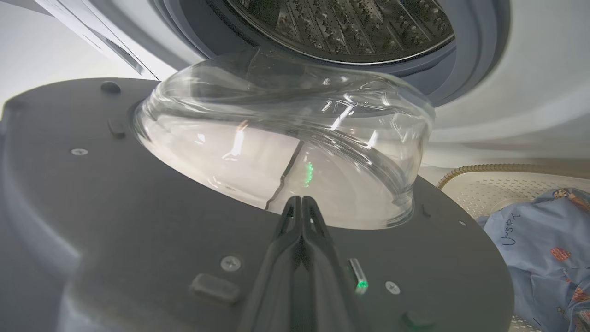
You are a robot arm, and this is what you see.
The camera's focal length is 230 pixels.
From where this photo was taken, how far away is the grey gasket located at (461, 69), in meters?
About 0.168 m from the camera.
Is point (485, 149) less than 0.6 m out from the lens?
Yep
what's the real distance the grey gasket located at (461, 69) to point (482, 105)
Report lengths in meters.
Approximately 0.081 m.
